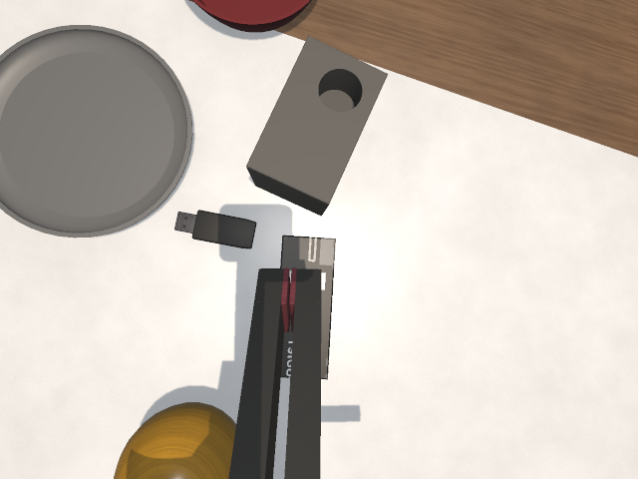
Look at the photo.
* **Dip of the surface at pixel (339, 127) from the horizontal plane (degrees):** 0 degrees
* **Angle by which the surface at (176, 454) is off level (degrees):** 37 degrees
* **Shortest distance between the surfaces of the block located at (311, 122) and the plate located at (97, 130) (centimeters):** 4 centimetres
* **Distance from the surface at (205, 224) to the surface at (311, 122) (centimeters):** 9 centimetres
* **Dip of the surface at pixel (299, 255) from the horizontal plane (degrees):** 0 degrees
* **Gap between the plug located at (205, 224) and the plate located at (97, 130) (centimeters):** 1 centimetre
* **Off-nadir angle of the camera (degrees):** 5 degrees
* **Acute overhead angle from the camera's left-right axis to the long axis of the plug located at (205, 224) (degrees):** 11 degrees
